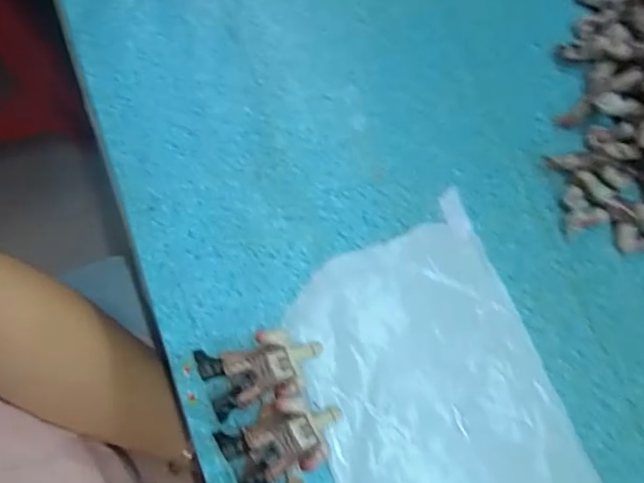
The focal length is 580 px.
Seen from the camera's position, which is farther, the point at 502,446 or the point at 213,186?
the point at 213,186

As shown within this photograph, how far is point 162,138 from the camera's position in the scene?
0.331 meters

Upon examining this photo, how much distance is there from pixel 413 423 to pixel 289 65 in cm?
21.2

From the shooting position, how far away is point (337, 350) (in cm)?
30.0

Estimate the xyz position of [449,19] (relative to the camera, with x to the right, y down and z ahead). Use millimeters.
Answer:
(75, -130, 357)

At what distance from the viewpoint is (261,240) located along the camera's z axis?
1.028 ft

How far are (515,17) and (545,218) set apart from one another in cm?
12.3

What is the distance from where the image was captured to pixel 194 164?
0.329 metres

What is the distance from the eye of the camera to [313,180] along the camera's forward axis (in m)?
0.325

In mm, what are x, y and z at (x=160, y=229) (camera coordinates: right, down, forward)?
(-89, -6, 316)

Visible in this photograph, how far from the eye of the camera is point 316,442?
0.896 ft

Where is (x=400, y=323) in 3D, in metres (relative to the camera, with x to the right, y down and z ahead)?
(0.041, 0.043, 0.303)

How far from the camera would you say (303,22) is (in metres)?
0.355

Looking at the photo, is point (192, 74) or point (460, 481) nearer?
point (460, 481)

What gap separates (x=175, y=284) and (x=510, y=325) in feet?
0.581

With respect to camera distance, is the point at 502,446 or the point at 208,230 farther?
the point at 208,230

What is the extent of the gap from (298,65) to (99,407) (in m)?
0.239

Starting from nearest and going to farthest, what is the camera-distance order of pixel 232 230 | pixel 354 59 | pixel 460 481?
pixel 460 481 < pixel 232 230 < pixel 354 59

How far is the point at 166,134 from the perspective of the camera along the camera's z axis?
33.2 cm

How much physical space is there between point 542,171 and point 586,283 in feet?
0.212

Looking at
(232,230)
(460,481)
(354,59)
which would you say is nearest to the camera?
(460,481)

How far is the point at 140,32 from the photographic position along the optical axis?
34.8cm

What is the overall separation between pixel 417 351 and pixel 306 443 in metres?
0.074
